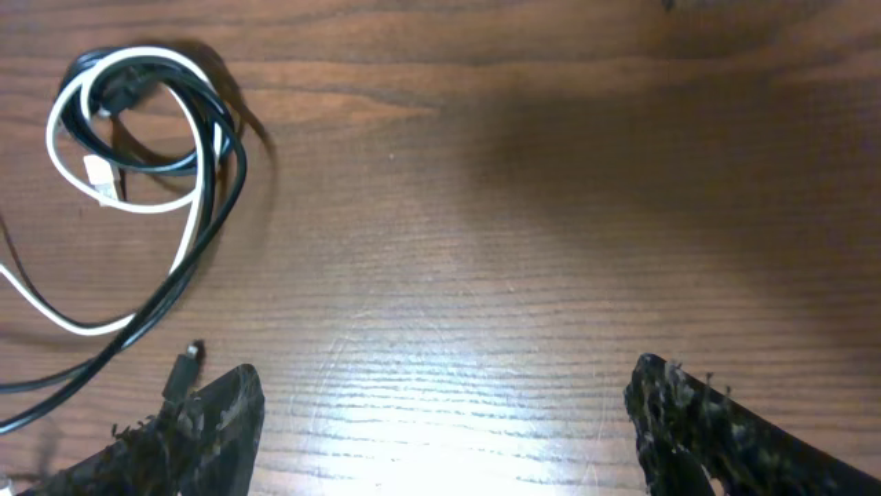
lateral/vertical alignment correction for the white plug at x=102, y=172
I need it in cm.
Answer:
17.2 centimeters left; 1.1 centimeters up
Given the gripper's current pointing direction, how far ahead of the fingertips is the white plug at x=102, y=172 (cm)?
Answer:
about 14.9 centimeters
